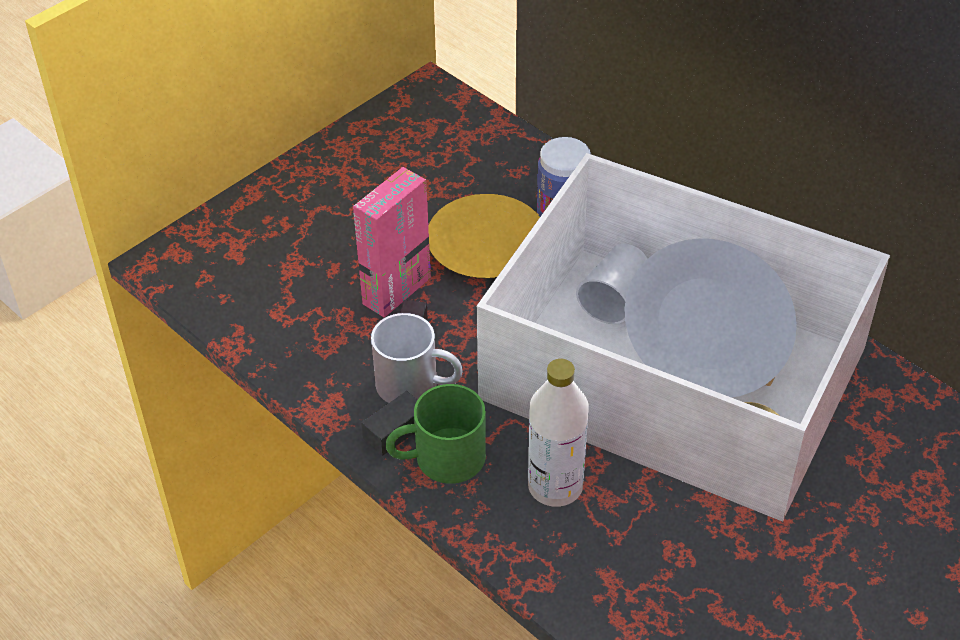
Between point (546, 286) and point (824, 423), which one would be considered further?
point (546, 286)

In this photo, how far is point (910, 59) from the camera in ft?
6.32

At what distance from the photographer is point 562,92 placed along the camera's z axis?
2494mm

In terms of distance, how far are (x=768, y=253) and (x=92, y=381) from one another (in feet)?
5.15

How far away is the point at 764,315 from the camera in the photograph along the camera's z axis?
1.84 metres

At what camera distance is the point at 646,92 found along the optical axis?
233.9 cm

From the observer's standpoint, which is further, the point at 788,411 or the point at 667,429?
the point at 788,411

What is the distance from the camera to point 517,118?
7.349 feet

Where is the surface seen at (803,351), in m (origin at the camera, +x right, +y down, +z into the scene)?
(0.412, 0.040, 1.924)

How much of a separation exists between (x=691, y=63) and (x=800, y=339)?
1.665 feet

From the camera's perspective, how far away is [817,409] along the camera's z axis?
5.474 ft

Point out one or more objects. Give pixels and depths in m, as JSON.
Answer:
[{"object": "box", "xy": [393, 241], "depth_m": 1.898}, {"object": "plate", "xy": [711, 316], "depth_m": 1.843}]

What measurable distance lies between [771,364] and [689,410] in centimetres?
16.7

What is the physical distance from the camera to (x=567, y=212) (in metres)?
1.92

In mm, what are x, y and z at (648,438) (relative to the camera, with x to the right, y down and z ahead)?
(197, 139, 1768)

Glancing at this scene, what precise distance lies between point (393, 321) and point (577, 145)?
36.8 cm

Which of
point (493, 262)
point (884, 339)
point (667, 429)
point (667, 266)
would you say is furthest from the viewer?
point (884, 339)

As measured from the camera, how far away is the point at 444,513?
1.76m
